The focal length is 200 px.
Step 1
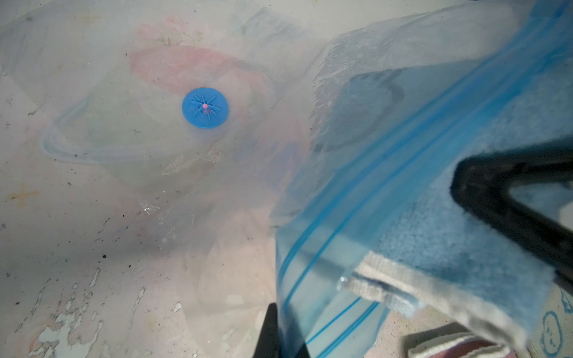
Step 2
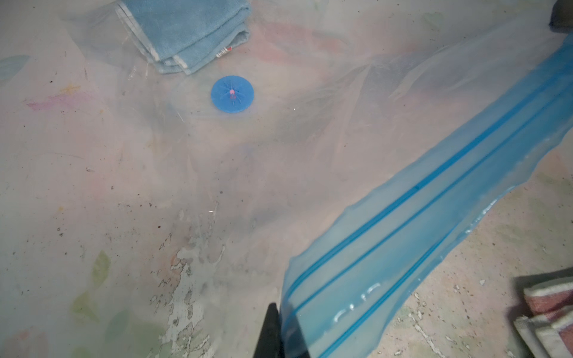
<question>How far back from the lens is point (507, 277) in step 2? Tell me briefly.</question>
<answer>0.218 metres.</answer>
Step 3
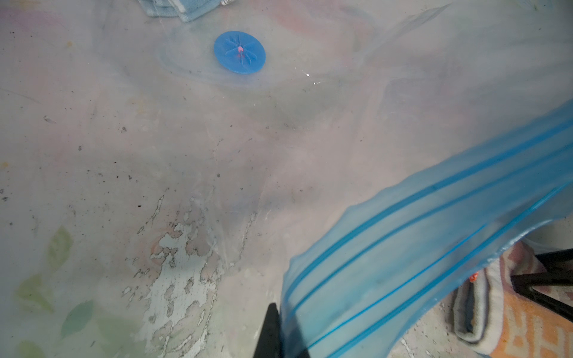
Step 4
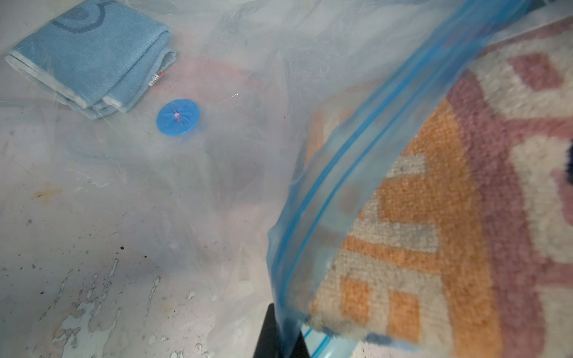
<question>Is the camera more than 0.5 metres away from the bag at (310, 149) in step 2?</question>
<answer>no</answer>
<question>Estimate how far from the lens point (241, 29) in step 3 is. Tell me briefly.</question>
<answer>About 0.222 metres.</answer>
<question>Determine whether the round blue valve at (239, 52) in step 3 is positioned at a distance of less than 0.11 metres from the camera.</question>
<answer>no</answer>
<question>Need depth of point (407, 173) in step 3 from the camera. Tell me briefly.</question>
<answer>0.235 metres from the camera.</answer>
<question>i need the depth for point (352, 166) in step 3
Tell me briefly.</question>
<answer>Close to 0.222 metres.</answer>
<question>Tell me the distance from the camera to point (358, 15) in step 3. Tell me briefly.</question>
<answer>Roughly 0.262 metres.</answer>
